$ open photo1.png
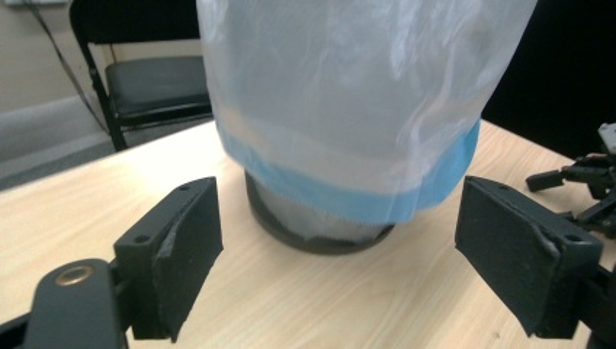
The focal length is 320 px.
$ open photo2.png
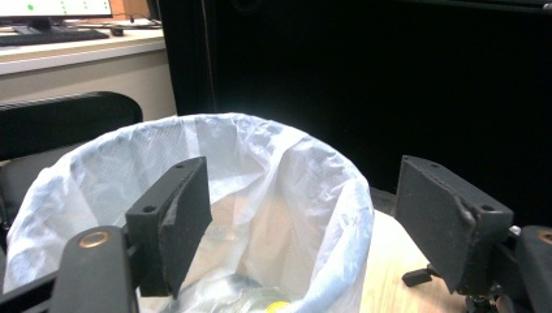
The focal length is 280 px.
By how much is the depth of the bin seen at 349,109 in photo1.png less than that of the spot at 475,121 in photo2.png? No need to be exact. 860 millimetres.
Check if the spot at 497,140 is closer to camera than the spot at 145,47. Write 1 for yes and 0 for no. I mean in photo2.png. 1
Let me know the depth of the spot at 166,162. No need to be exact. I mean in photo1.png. 416 millimetres.
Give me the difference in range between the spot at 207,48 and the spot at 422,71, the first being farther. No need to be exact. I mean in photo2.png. 397 millimetres.
